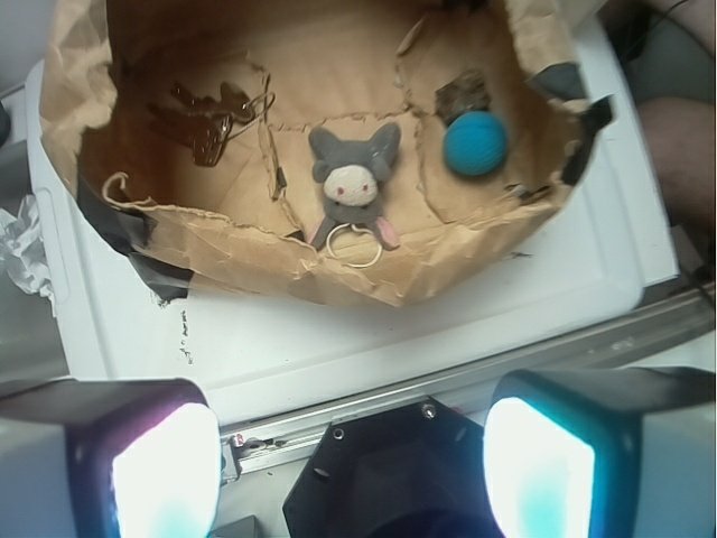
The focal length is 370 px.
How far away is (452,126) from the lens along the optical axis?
0.237m

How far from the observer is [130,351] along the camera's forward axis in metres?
0.245

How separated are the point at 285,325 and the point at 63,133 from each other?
161mm

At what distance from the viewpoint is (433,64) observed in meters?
0.257

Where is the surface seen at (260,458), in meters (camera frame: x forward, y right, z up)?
(0.244, -0.054, -0.124)

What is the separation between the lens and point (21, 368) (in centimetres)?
27.3

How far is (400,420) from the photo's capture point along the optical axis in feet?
0.781

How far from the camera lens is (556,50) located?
0.497ft

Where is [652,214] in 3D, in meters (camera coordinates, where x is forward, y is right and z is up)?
(0.260, 0.235, 0.045)

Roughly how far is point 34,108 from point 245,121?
0.541ft

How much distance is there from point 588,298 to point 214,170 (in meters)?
0.276

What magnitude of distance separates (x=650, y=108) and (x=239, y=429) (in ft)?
1.719

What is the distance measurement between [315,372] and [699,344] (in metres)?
0.292

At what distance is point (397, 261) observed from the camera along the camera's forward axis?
247 mm

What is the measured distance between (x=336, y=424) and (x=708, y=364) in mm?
289

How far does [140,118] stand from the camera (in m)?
0.248

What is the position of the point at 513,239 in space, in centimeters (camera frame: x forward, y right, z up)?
(14.2, 6.7, 1.4)

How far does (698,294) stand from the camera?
0.841 feet
